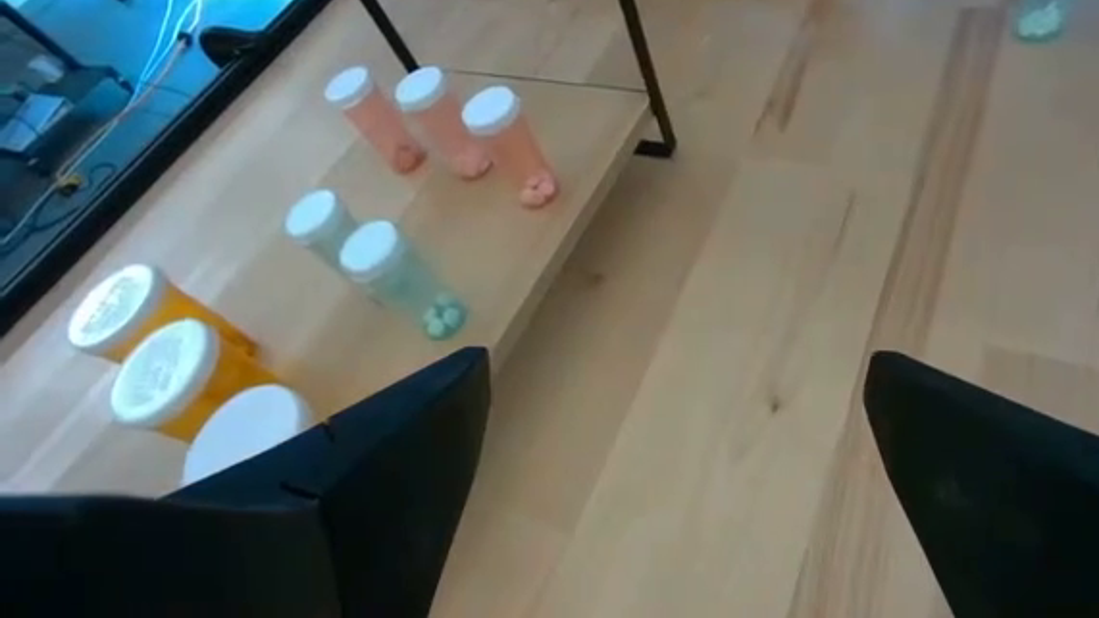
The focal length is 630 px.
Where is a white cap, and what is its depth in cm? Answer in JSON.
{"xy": [262, 416], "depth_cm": 21.2}
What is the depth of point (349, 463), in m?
0.067
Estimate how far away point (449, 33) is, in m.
0.554
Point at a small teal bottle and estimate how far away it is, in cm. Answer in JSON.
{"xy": [382, 262], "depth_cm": 24.9}
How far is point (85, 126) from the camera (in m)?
2.729
